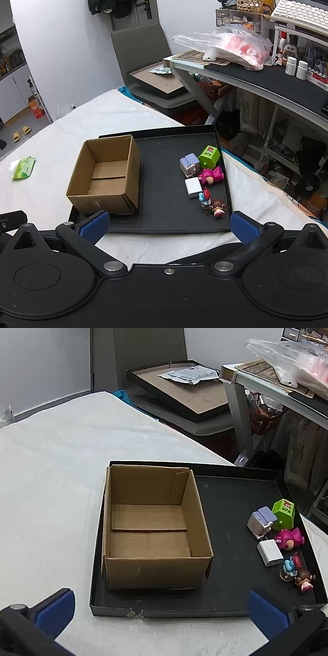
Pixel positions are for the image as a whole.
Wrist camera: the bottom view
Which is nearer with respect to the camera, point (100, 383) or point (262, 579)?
point (262, 579)

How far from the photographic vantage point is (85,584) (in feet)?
1.38

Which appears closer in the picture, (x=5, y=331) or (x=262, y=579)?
(x=262, y=579)

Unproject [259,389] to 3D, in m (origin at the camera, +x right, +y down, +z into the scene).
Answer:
(0.221, -0.244, 0.599)

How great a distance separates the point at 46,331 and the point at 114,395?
1.00 metres

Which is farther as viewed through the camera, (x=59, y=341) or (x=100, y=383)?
(x=100, y=383)

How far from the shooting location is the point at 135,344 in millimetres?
1017

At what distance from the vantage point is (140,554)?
467 mm

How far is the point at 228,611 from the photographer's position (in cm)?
39.0

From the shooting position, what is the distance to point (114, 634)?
1.211 feet

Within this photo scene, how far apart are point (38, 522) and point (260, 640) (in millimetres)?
453

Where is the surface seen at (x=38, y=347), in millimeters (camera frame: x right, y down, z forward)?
(-765, -924, 1455)

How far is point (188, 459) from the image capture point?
2.280 ft

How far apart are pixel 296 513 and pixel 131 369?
0.77m

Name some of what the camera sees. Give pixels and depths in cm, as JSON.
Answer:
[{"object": "black tray", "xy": [226, 601], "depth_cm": 42.6}, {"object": "green block", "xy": [284, 512], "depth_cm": 52.0}, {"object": "grey chair", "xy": [162, 345], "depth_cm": 110.6}, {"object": "white charger", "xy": [270, 553], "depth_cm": 48.4}]

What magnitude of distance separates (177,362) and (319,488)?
0.78m

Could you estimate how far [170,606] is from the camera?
16.18 inches

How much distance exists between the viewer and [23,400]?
1.57 meters
